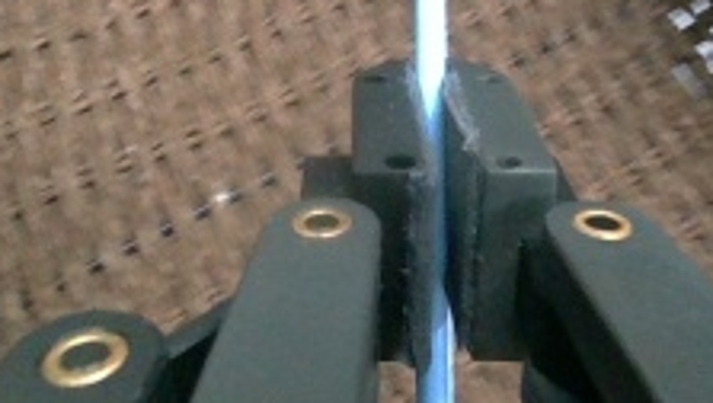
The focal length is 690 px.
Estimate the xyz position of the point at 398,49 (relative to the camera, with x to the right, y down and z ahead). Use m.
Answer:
(0.014, -0.052, 0.234)

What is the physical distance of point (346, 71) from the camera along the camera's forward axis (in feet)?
0.750

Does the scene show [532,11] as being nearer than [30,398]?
No

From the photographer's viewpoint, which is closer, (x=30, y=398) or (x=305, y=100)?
(x=30, y=398)

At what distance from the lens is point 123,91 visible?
0.217 meters

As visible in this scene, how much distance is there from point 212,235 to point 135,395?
0.147 meters

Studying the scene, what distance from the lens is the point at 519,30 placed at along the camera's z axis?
0.791 ft

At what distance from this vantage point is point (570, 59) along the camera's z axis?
239 millimetres

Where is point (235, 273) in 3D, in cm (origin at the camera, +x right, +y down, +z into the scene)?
(-3.5, 2.1, 20.1)

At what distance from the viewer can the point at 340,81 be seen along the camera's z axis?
22.7 cm

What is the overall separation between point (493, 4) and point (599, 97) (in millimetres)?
50

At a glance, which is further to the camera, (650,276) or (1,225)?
(1,225)

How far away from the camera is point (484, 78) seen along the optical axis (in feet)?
0.362

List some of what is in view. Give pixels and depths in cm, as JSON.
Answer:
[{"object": "basket floor", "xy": [100, 39], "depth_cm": 22.2}]

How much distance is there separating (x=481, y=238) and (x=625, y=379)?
0.030 m

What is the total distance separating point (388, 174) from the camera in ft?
0.286

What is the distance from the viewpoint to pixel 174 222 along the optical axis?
20.5 centimetres
